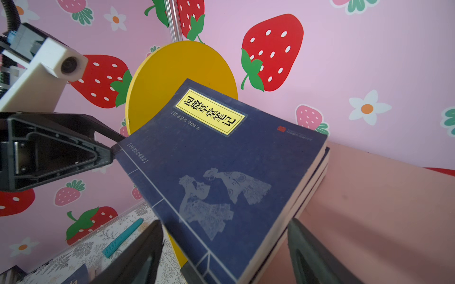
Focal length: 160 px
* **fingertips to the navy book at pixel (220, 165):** 2in
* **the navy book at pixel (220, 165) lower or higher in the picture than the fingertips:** higher
